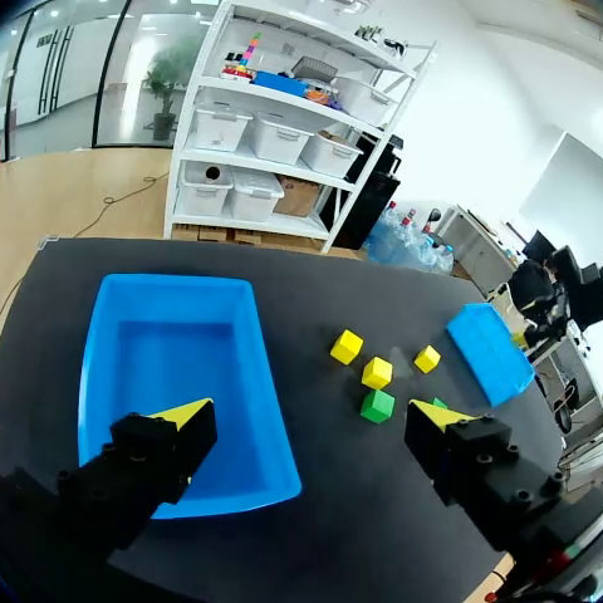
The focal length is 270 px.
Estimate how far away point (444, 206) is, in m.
2.420
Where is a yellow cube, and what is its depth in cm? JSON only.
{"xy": [377, 376], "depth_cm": 33.6}
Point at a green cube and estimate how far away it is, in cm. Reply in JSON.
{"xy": [377, 408], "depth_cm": 29.9}
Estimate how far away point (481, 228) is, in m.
2.111
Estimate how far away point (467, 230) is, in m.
2.603
